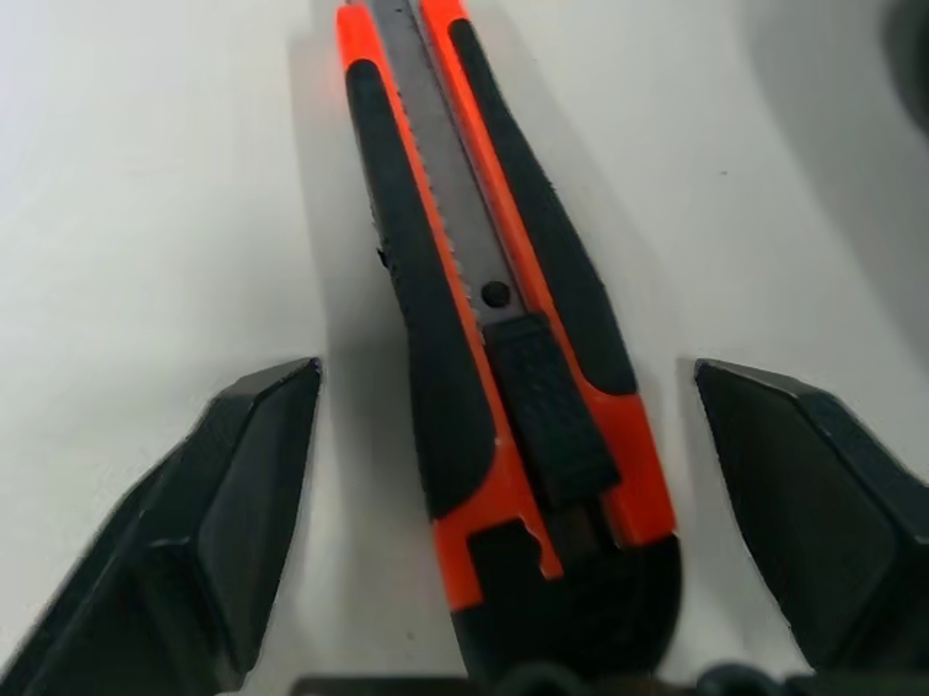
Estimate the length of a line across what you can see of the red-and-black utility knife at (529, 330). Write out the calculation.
Physical span ≈ 3.3 cm
Endpoints: (409, 357), (612, 312)
Span in the image = √((612 - 409)² + (357 - 312)²) = 208 px
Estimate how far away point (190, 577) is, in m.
0.061
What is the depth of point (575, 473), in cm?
8.2
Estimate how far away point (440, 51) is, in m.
0.110
